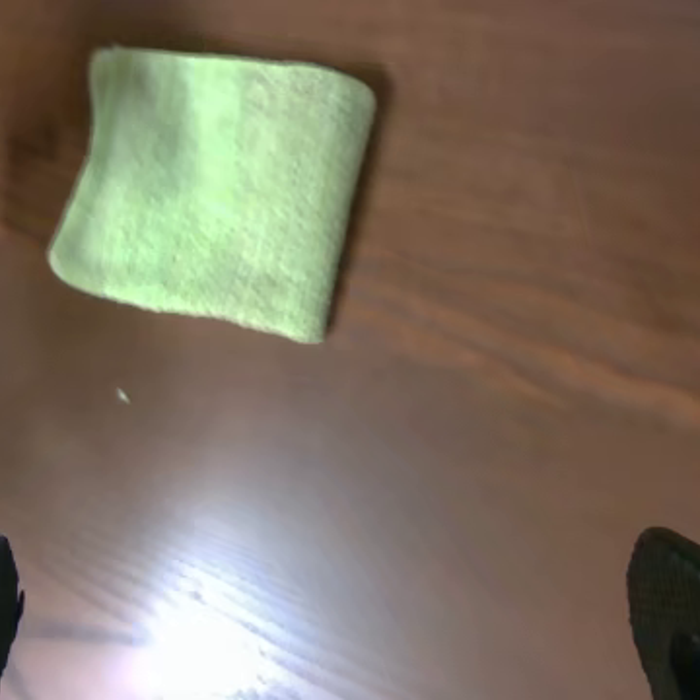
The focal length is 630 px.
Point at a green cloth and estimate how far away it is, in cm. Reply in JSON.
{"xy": [199, 234], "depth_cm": 32.8}
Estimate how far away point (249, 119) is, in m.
0.309
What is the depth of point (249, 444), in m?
0.339
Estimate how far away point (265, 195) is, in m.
0.312
